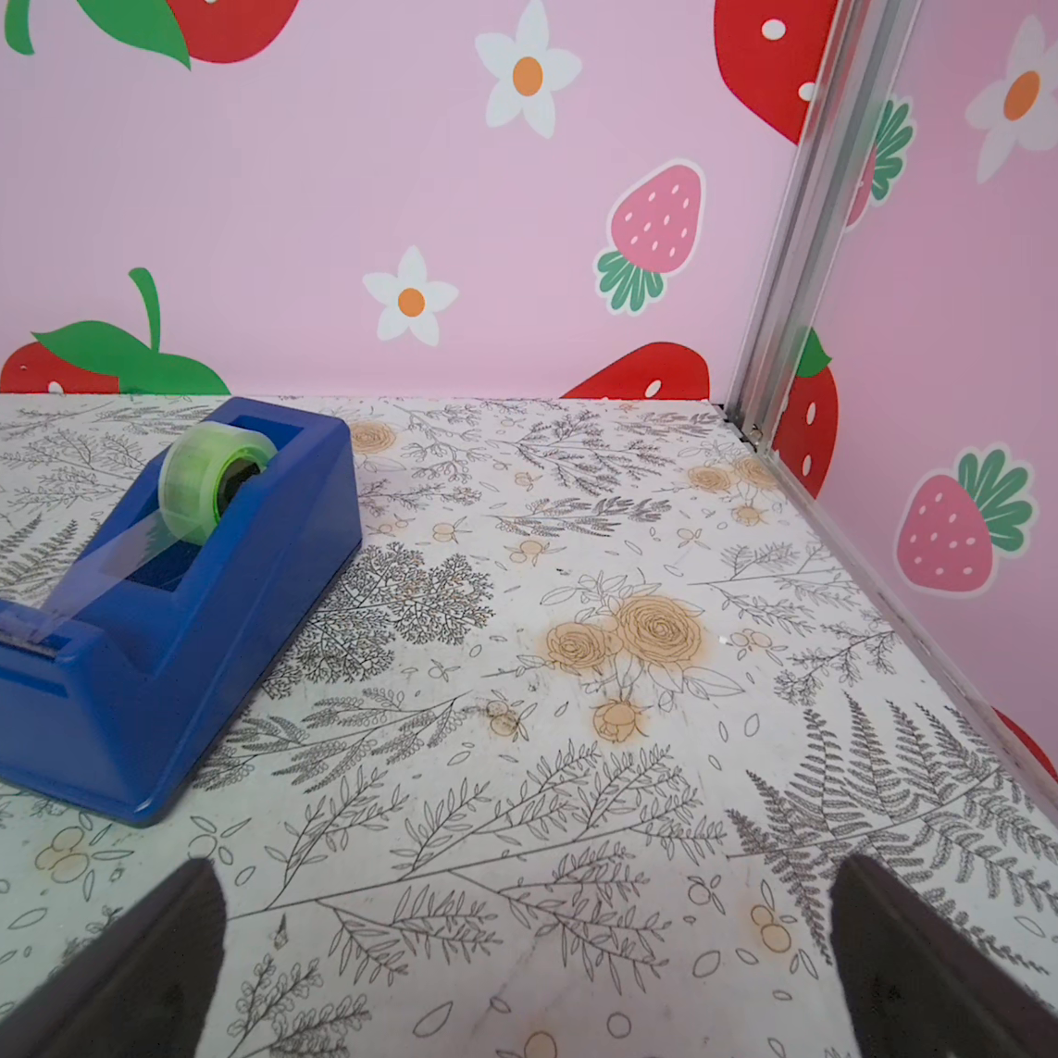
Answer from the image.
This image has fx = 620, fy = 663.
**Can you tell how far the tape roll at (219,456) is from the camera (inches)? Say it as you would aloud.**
Nine inches.

